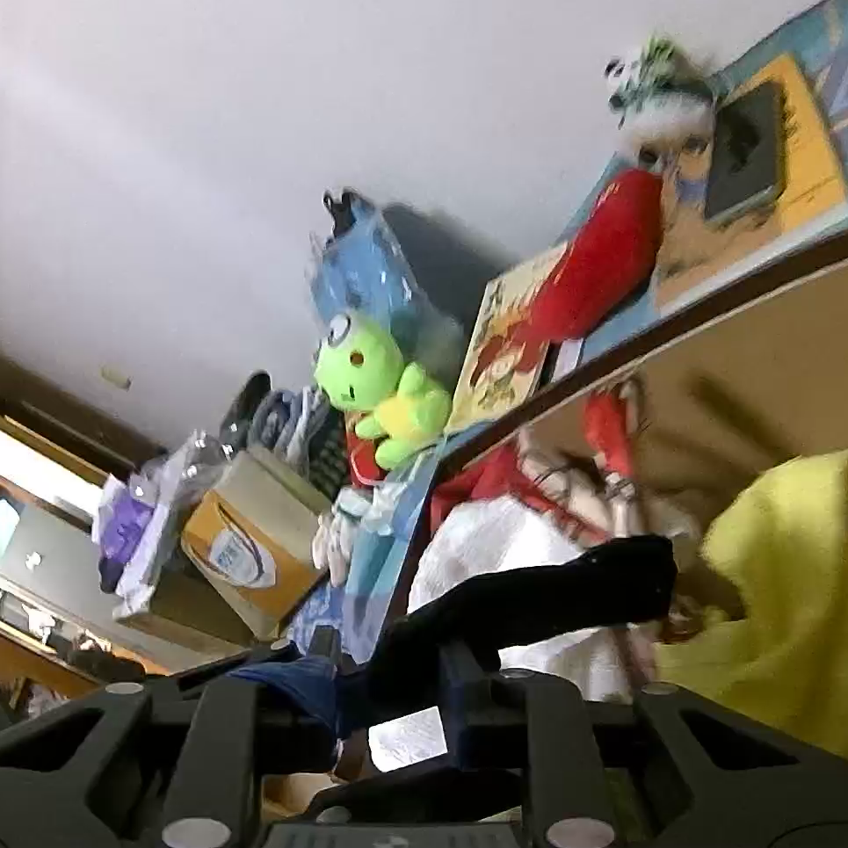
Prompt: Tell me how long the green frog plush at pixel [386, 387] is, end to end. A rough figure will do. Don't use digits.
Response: Eighteen centimetres

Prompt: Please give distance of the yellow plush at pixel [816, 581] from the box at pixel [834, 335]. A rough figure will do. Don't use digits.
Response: Ten centimetres

